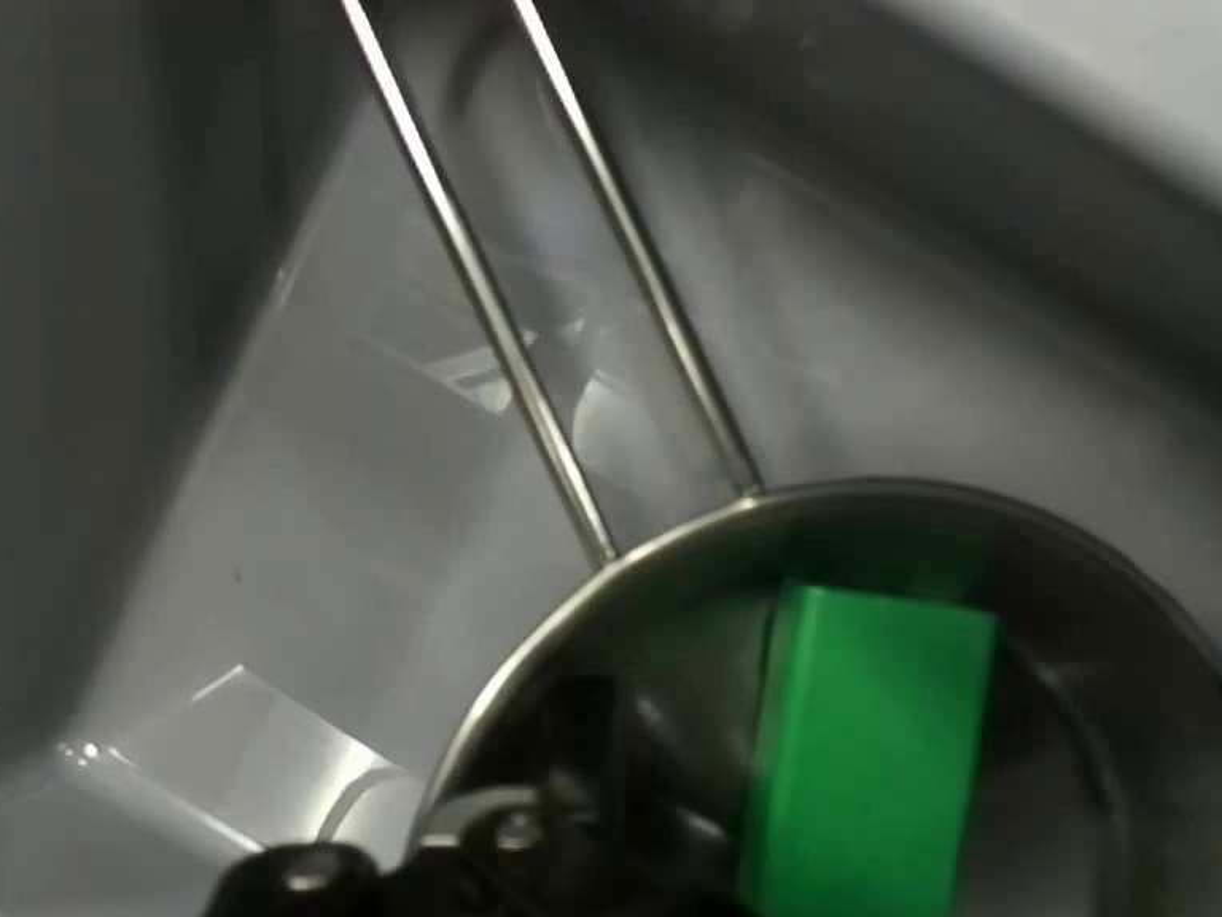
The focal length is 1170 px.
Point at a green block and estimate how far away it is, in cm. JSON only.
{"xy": [879, 658], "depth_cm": 15.6}
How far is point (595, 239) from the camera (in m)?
0.169
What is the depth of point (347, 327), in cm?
17.6
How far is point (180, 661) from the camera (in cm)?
19.1
